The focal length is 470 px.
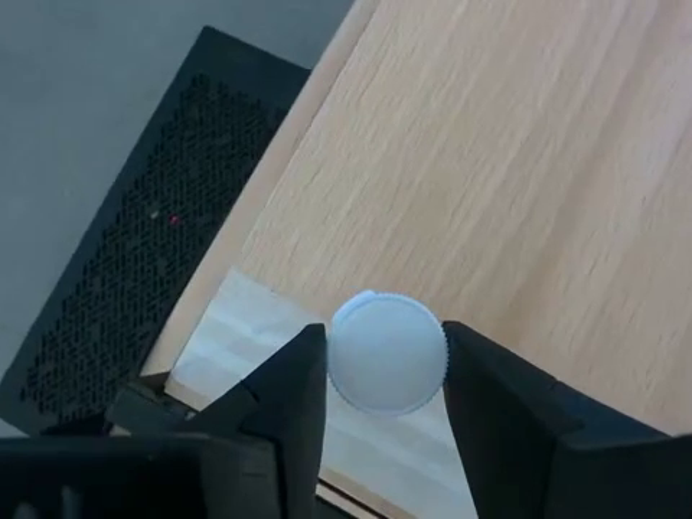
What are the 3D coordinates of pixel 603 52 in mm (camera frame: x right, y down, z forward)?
(96, -77, 175)

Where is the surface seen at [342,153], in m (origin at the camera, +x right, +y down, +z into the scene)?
(-0.002, -0.040, 0.177)

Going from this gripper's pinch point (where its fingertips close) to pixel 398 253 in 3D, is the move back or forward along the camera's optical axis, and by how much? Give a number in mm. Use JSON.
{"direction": "forward", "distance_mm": 62}

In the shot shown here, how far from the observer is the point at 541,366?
16.2 cm

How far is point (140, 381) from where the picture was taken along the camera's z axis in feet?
0.501

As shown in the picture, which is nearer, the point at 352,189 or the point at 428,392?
the point at 428,392

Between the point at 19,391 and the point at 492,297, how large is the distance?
67.4 cm

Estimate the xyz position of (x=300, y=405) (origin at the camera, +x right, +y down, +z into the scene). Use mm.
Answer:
(-7, 23, 72)

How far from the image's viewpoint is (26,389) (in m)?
0.605

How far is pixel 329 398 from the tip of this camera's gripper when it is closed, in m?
0.063

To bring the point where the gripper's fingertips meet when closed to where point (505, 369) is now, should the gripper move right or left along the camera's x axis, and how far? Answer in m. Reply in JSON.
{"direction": "right", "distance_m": 0.018}

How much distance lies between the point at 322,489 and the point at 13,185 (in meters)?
1.398

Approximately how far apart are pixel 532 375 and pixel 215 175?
602 millimetres

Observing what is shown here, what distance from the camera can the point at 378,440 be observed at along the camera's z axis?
0.532 ft

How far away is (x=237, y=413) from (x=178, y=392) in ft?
0.379

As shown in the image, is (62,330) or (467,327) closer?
(467,327)

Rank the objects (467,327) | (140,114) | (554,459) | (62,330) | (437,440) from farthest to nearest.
(140,114) > (62,330) > (437,440) > (467,327) > (554,459)

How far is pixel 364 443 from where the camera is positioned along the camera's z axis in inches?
6.39

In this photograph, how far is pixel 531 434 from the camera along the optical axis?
0.065 m

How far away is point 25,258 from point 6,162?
27.4cm

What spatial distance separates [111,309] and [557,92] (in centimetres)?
60.0

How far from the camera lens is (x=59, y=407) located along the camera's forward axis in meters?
0.598

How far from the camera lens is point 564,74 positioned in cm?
17.5

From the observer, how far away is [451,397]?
9.6cm

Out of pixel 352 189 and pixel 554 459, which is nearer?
pixel 554 459

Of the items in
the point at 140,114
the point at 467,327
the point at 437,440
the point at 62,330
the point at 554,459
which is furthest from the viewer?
the point at 140,114

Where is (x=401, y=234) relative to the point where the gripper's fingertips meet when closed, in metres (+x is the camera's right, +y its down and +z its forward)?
(0.012, -0.029, 0.063)
